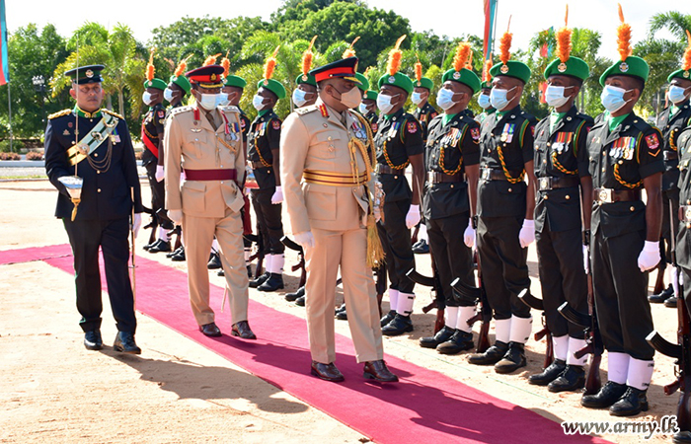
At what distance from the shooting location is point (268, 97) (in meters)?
9.17

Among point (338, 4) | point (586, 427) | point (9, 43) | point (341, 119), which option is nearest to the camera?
point (586, 427)

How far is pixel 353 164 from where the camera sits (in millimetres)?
5582

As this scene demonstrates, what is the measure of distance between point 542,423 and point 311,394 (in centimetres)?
152

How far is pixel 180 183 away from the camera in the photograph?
680 centimetres

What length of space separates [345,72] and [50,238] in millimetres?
8486

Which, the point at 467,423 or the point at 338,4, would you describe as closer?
the point at 467,423

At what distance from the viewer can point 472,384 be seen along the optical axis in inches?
221

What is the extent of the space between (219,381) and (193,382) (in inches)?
7.1

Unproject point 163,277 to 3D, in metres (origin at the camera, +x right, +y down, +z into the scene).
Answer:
(-2.22, 0.68, 9.56)

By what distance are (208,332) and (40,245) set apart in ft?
19.6

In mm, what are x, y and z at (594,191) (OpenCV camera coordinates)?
(1635, -198, 5137)

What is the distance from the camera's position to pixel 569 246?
542 cm

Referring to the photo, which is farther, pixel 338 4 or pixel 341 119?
pixel 338 4

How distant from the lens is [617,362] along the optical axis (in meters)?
5.12

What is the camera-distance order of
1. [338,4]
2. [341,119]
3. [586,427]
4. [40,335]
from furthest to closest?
[338,4], [40,335], [341,119], [586,427]

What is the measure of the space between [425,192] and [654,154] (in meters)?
2.32

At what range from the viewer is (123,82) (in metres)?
30.6

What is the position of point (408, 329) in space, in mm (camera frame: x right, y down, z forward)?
(582, 995, 7273)

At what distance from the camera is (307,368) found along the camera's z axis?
591 cm

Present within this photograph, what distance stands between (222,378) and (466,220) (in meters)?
2.36

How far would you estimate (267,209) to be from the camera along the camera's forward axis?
9273 mm

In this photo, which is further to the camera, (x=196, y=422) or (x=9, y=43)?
(x=9, y=43)
